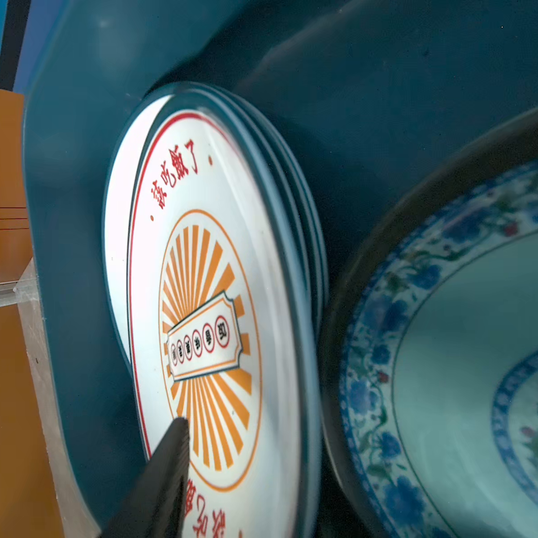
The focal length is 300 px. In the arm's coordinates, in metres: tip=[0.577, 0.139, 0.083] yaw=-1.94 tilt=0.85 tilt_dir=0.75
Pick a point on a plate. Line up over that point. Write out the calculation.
Plate: pixel (501, 329)
Spot straight below the gripper: (258, 414)
Gap right in the picture ≈ 0.058 m
Gap up in the picture ≈ 0.033 m
Picture right, in the arm's axes = (cos(yaw), sin(yaw)) = (cos(-1.94), sin(-1.94)) = (-0.361, -0.933)
Picture up, in the arm's axes = (-sin(yaw), cos(yaw)) = (0.933, -0.361)
Move = gap right × picture right + gap up × picture up = 0.058 × (-0.361, -0.933) + 0.033 × (0.933, -0.361) = (0.010, -0.066) m
Target = tip + move = (0.577, 0.139) + (0.010, -0.066) = (0.587, 0.073) m
Distance to move = √(0.010² + (-0.066)²) = 0.067 m
Lined up to begin with (within 0.02 m)? 0.067 ≥ 0.02, so no
